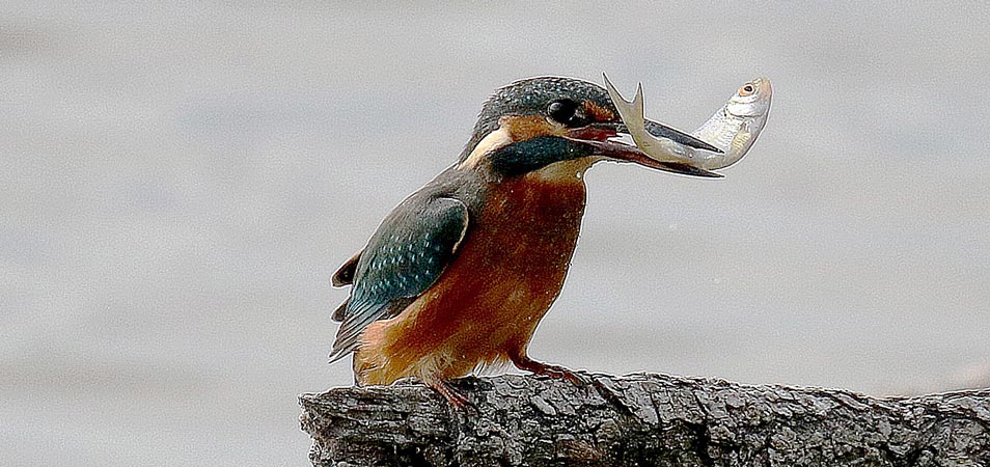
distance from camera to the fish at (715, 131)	0.554 metres.
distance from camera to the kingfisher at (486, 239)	0.545 metres.
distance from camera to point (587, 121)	0.538 metres.
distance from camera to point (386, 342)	0.561 metres.
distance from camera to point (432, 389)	0.548 metres.
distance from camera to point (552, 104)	0.538 metres.
